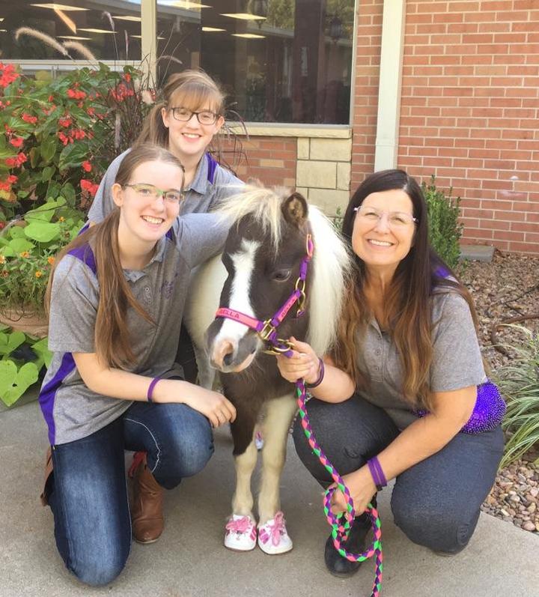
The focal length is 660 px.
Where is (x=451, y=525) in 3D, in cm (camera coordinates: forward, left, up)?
(217, -59, -74)

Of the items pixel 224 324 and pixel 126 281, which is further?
pixel 126 281

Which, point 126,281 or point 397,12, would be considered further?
point 397,12

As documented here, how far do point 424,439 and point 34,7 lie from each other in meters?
7.79

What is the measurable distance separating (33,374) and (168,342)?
120cm

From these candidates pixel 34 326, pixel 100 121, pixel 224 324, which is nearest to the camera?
pixel 224 324

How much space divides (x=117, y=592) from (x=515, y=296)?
373cm

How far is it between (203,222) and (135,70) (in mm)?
2539

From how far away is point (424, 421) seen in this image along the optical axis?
224 centimetres

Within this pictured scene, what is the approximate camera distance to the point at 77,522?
2.23m

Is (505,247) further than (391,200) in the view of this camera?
Yes

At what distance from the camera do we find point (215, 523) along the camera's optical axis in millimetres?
2633

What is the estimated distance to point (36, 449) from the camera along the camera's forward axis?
3.13 m

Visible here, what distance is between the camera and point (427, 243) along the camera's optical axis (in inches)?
88.3

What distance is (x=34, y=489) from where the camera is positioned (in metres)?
2.82

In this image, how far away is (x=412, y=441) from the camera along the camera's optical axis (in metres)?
2.24

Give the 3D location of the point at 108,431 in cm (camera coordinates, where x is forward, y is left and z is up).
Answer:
(242, 59, -48)

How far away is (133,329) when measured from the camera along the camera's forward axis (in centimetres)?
242

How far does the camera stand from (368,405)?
2500 mm

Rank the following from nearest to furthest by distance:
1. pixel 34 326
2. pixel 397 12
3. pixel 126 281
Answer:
pixel 126 281 < pixel 34 326 < pixel 397 12

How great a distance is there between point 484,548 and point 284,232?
1.42 meters

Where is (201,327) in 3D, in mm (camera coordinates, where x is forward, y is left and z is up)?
(2650, 274, -117)

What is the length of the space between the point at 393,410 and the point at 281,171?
4.52 meters
